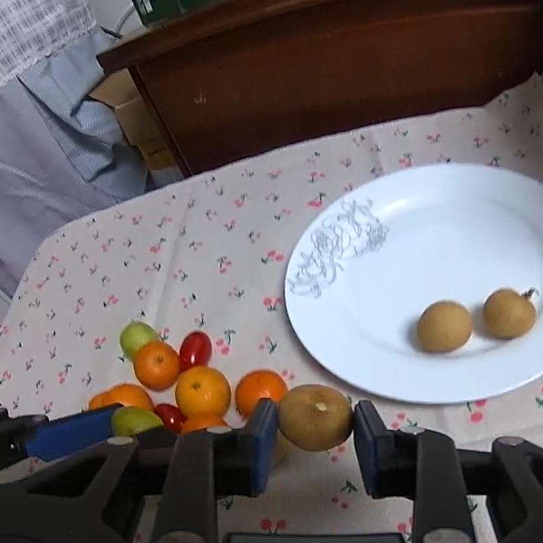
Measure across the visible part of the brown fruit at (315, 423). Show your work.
Physical size ≈ 2.2 cm
Endpoints: (315, 384), (315, 451)
Size in pixels = 451 - 384 = 67 px
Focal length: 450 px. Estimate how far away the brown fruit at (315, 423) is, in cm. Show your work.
Depth = focal length * physical size / size in pixels = 450 * 2.2 / 67 = 14.8 cm
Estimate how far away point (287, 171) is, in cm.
41.4
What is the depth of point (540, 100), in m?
0.340
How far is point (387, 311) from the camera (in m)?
0.276
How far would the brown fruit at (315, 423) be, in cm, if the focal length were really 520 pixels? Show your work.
Depth = focal length * physical size / size in pixels = 520 * 2.2 / 67 = 17.1 cm
